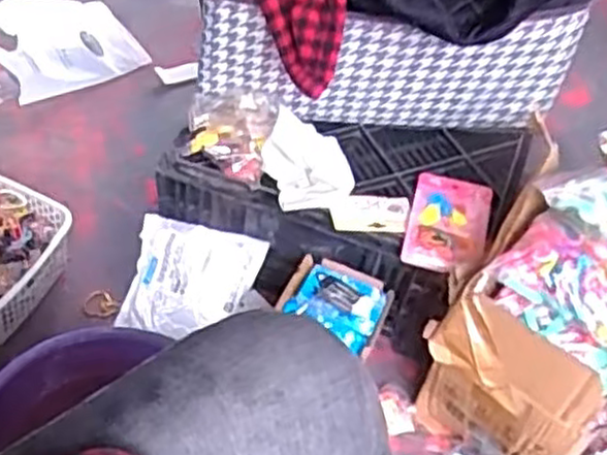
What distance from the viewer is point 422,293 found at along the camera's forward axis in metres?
0.897

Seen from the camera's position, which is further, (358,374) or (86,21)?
(86,21)

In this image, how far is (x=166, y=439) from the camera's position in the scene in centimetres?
37.7

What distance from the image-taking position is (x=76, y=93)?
124.5 centimetres

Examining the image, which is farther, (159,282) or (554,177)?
(159,282)

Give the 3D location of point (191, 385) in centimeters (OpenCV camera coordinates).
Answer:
(-5.8, 8.2, 39.2)

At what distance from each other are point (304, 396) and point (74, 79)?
1.001 m

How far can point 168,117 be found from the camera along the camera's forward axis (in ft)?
4.070

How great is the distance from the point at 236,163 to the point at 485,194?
0.916 feet

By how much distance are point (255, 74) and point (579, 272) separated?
1.328 ft

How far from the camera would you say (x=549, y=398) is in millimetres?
729

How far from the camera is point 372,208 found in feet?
2.881

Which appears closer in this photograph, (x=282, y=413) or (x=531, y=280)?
(x=282, y=413)

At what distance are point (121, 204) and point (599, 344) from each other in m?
0.666

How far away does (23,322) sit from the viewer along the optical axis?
0.943 meters

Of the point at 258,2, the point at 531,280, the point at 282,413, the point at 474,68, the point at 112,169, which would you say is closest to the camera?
the point at 282,413

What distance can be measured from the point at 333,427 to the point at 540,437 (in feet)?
1.422

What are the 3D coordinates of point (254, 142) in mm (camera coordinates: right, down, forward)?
(-58, -96, 875)

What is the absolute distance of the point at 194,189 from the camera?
913 mm

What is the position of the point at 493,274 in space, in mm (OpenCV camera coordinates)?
(165, 43, 730)

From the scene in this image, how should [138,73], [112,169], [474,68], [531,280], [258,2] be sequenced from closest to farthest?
[531,280] < [258,2] < [474,68] < [112,169] < [138,73]

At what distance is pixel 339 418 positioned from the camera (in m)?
0.400

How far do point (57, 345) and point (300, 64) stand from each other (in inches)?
15.74
